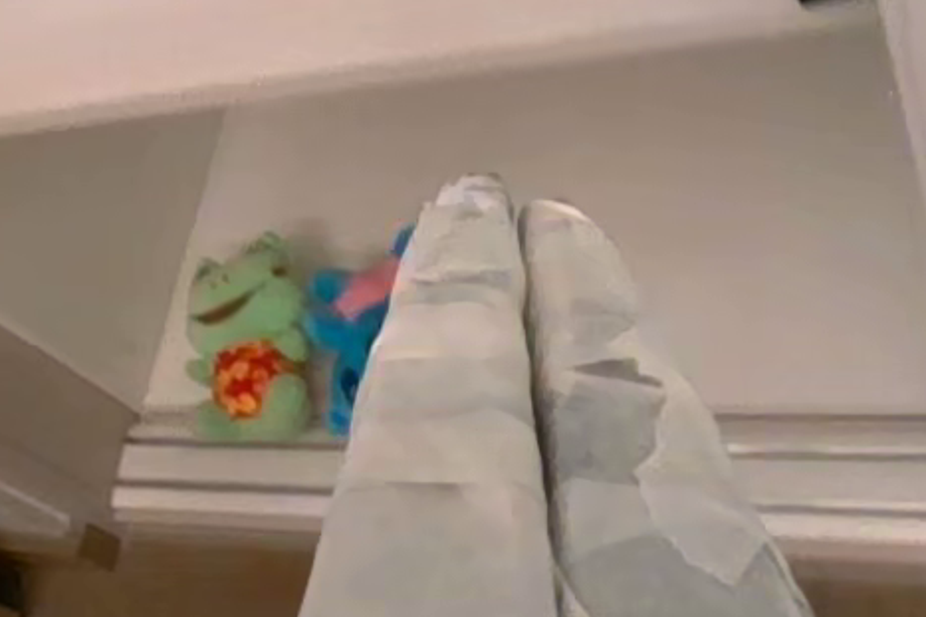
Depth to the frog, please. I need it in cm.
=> 113.7
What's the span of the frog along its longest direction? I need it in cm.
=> 17.2
